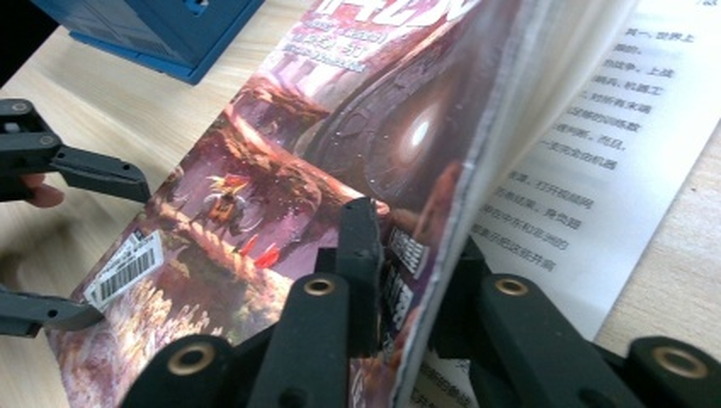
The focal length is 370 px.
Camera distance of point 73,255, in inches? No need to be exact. 8 in
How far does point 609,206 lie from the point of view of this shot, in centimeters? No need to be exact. 11 cm
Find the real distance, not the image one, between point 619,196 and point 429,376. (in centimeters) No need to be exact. 8 cm
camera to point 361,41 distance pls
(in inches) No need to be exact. 7 in
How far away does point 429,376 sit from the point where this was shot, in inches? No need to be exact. 4 in
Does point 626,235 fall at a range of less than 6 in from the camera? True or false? true
